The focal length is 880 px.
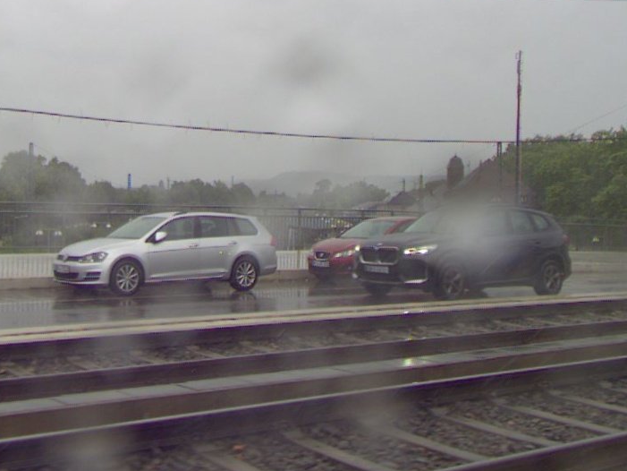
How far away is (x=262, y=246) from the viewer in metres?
17.4

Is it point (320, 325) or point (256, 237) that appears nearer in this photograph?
point (320, 325)

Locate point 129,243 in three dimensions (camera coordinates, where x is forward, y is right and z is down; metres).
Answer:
(15.35, -3.25, 0.14)

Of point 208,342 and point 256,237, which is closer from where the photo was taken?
point 208,342

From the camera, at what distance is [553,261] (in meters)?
17.7

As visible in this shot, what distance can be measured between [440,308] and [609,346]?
2463 mm

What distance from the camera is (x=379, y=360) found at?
7399mm

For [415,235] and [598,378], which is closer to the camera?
[598,378]

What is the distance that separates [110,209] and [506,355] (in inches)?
618

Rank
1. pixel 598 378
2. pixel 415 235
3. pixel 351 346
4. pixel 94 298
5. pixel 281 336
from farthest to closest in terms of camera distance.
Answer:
pixel 415 235, pixel 94 298, pixel 281 336, pixel 351 346, pixel 598 378

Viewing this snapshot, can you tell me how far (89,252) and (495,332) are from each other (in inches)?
308

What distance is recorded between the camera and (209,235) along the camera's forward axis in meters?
16.5

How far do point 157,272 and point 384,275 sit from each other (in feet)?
13.3

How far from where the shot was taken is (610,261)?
29.0 meters

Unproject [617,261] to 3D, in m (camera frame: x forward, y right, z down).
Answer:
(29.31, 8.97, 0.69)

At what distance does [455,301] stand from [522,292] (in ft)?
6.79

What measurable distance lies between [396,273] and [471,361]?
8354 mm

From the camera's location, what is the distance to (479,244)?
52.9 feet

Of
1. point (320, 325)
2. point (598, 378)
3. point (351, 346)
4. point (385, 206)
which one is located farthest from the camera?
point (385, 206)

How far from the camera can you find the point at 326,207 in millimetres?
27458

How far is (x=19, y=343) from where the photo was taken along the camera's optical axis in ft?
25.1

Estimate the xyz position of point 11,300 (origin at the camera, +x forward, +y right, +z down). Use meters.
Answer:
(15.78, -5.60, 1.20)

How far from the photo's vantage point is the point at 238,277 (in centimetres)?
1712
